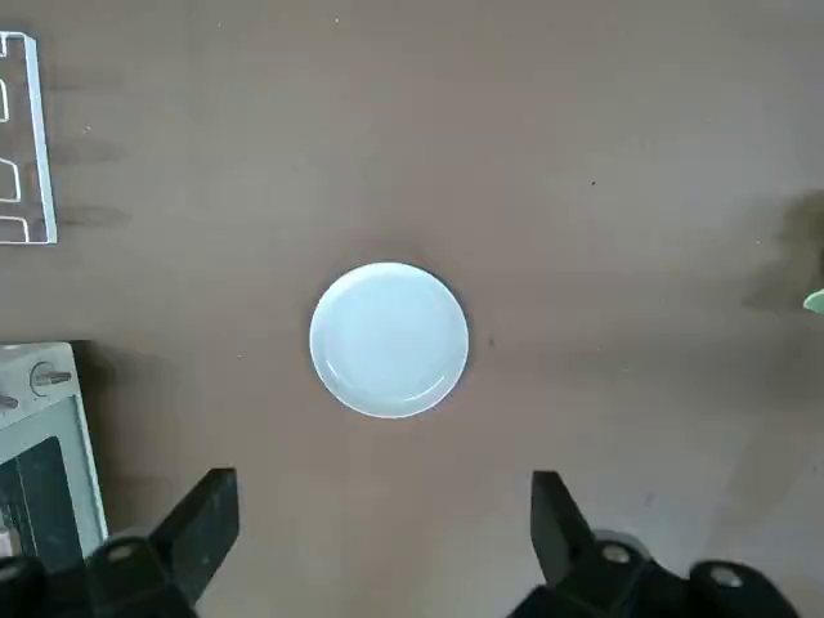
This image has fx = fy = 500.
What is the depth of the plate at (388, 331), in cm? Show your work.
True size ≈ 18.5 cm
Edges: (309, 340), (468, 340)
Apparent size = 468 − 309 = 159 px
Distance = focal length × true size ÷ apparent size = 500 × 18.5 ÷ 159 = 58.2 cm
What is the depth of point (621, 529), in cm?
63.5
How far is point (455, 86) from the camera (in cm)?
55.2
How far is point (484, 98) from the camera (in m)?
0.55
